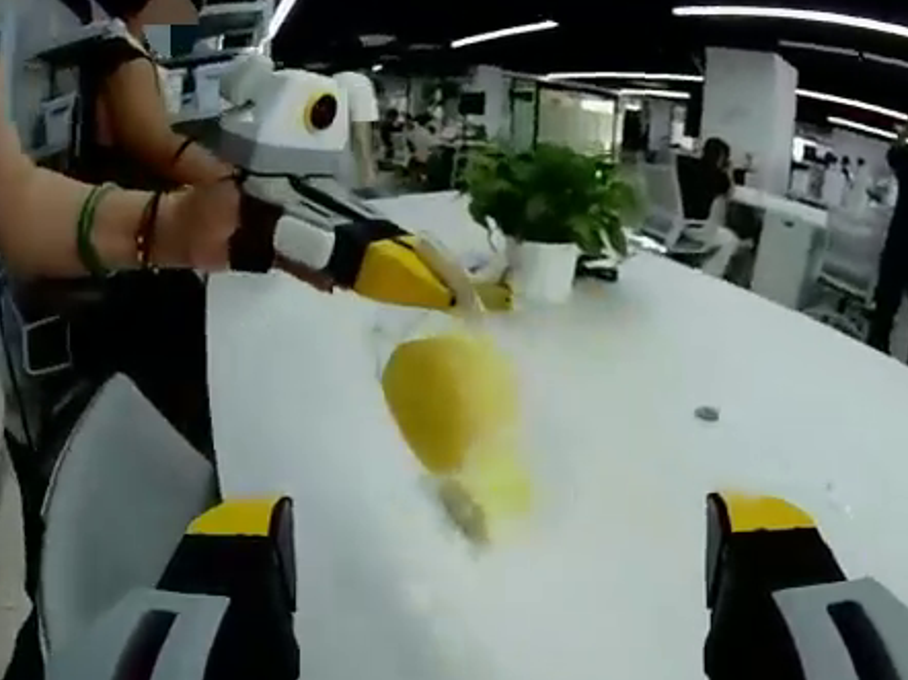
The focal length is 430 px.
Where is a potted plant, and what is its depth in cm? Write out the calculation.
Pixel: (559, 200)
Endpoints: (506, 234), (614, 171)
Size in pixels = sqrt((614 - 506)^2 + (234 - 171)^2) = 125 px
Actual size: about 24.8 cm
Distance = focal length * actual size / size in pixels = 430 * 24.8 / 125 = 85.3 cm
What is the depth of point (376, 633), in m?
0.273
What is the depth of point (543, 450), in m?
0.498
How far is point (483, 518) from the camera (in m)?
0.369
